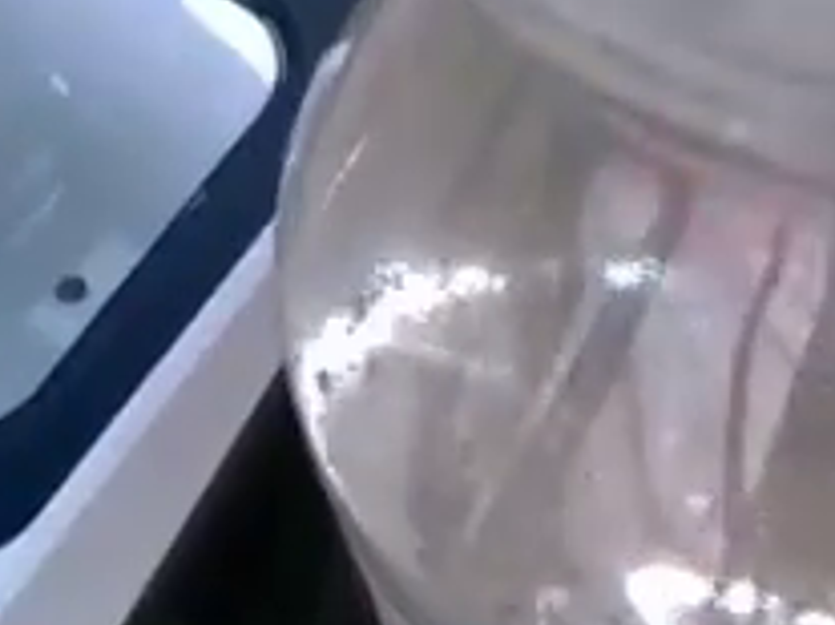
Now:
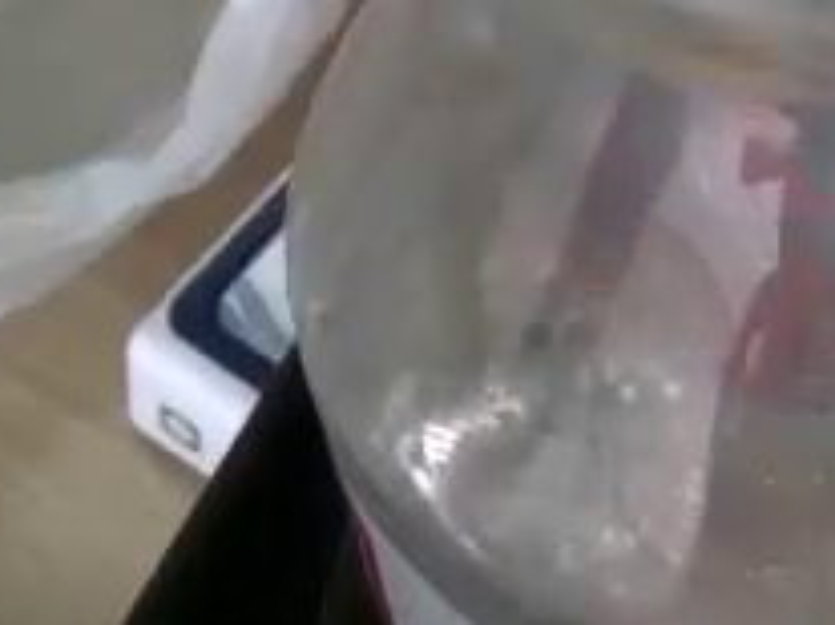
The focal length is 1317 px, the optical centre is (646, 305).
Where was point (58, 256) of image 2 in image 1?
out of view
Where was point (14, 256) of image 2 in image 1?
out of view
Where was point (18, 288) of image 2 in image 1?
out of view
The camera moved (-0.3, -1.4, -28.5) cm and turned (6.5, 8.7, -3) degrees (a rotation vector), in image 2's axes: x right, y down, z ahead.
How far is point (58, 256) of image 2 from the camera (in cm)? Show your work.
Match in image 1: out of view, so can't triangulate
Estimated depth ≈ 49.4 cm
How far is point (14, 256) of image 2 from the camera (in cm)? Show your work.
Match in image 1: out of view, so can't triangulate
Estimated depth ≈ 47.4 cm
